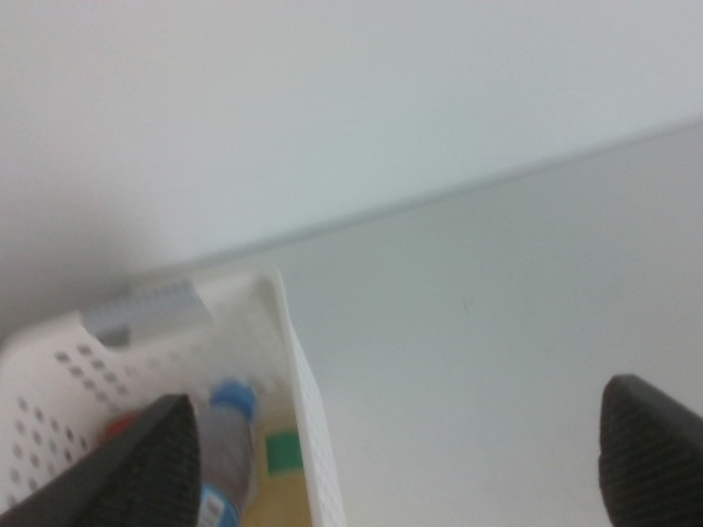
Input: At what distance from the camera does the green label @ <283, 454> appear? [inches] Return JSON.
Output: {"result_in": 18.2}
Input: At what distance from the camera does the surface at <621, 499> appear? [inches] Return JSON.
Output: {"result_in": 4.3}
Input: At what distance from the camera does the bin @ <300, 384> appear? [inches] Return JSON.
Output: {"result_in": 13.5}
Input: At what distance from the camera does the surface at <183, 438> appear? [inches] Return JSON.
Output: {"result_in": 4.3}
